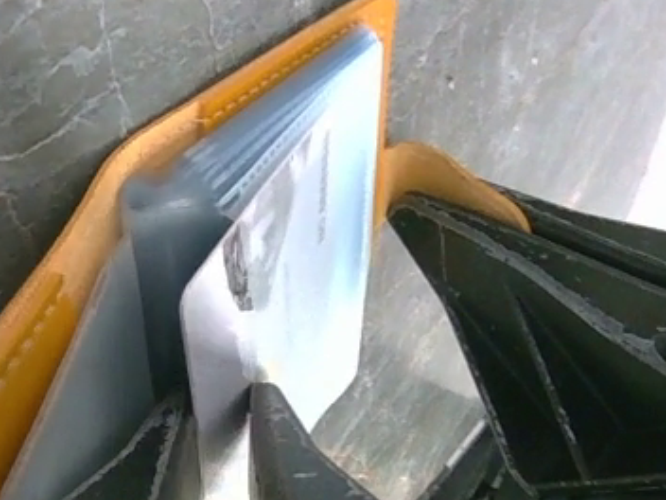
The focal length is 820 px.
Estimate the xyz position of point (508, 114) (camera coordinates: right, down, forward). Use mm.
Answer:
(57, -44, 284)

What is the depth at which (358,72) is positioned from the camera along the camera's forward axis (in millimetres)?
157

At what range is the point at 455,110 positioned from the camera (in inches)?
9.36

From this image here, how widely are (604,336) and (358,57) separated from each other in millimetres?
75

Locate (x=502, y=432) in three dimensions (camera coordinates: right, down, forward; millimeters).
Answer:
(42, 46, 209)

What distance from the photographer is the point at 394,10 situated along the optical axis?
0.18m

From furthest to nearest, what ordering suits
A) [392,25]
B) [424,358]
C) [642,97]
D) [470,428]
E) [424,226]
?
1. [642,97]
2. [470,428]
3. [424,358]
4. [424,226]
5. [392,25]

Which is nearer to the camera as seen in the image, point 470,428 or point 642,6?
point 642,6

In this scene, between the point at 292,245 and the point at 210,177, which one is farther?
the point at 292,245

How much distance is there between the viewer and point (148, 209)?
114mm

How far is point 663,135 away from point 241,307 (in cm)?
62.2

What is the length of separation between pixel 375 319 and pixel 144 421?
0.13 meters

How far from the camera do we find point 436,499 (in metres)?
0.43

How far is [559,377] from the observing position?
191 mm

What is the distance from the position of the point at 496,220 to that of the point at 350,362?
1.89 inches

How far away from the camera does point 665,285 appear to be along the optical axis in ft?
0.58

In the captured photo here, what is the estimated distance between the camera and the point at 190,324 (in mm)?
118

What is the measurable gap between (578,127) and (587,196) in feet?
0.32

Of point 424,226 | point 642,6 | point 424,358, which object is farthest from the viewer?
point 642,6

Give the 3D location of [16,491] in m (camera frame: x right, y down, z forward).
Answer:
(-0.040, 0.031, 0.099)

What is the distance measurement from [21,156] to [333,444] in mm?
176

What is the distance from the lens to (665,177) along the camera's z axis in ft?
2.30

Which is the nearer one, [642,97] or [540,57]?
[540,57]
